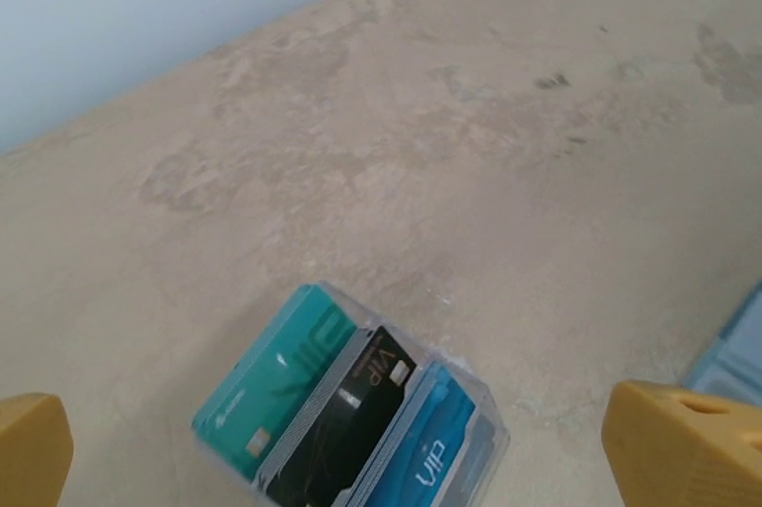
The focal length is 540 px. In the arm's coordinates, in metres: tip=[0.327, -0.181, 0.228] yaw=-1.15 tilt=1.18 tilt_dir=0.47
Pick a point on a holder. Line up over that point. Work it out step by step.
Holder: at (743, 347)
Spot straight below the gripper: below the picture
Offset right in the picture ≈ 0.209 m
Offset up in the picture ≈ 0.108 m
Picture right, in the arm's axes = (cos(yaw), sin(yaw)) = (cos(-1.15), sin(-1.15)) = (0.408, -0.913)
Picture up, in the arm's axes = (-sin(yaw), cos(yaw)) = (0.913, 0.408)
Move = offset right × picture right + offset up × picture up = 0.209 × (0.408, -0.913) + 0.108 × (0.913, 0.408) = (0.184, -0.147) m
Goal = tip + move = (0.327, -0.181) + (0.184, -0.147) = (0.511, -0.328) m
Distance to move = √(0.184² + (-0.147)²) = 0.236 m
Lined up to begin with (within 0.02 m)? 0.236 ≥ 0.02, so no
